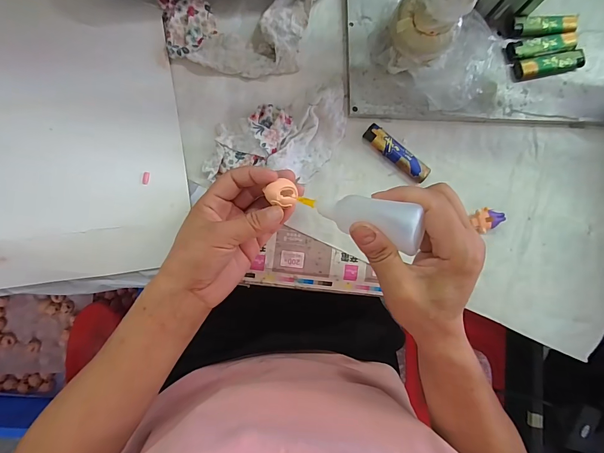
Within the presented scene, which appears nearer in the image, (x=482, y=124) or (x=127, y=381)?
(x=127, y=381)

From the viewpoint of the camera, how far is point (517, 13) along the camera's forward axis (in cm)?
38.4

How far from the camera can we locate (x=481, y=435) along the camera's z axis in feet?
0.95

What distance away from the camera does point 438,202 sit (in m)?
0.23

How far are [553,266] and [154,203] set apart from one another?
16.88 inches

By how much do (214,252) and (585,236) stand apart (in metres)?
0.40

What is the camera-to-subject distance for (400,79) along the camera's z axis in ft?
1.22

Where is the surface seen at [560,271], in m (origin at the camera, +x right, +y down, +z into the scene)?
(0.286, 0.050, 0.379)

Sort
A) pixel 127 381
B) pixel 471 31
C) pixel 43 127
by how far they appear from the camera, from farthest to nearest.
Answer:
pixel 471 31
pixel 43 127
pixel 127 381

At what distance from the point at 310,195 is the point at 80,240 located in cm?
22.4

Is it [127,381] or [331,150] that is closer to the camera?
[127,381]

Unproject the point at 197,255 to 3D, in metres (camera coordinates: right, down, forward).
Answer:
(-0.082, 0.023, 0.270)

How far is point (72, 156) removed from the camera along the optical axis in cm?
32.5

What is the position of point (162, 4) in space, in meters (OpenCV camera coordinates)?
(-0.141, -0.224, 0.346)

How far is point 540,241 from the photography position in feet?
1.23

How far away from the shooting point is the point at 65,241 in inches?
12.47

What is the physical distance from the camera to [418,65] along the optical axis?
360 millimetres

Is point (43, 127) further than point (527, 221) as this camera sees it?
No

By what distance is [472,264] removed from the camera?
227 mm

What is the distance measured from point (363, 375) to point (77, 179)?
0.35m

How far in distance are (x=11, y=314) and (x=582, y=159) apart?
109.9cm

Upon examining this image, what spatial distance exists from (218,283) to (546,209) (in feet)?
1.18

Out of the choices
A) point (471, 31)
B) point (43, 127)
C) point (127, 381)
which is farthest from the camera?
point (471, 31)
